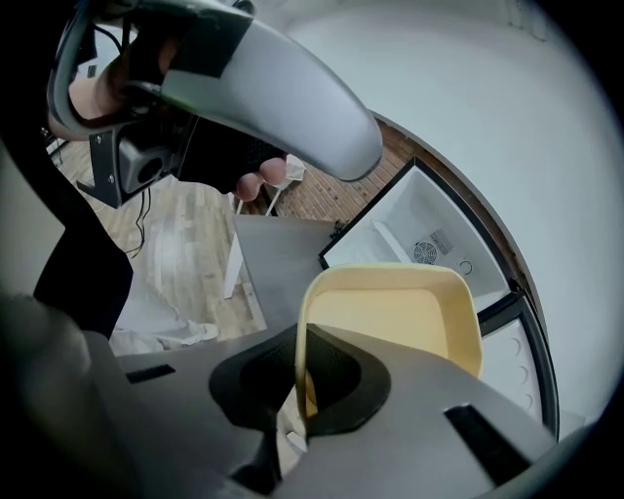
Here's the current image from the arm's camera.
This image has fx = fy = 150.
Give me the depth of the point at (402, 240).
20.8 in
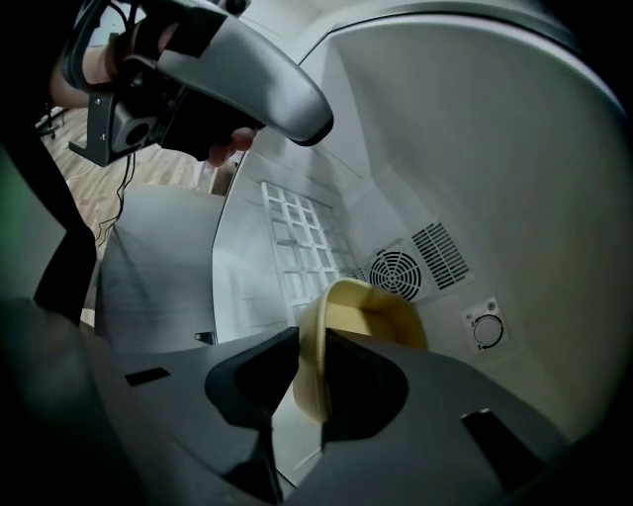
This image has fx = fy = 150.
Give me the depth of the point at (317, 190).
9.9 in
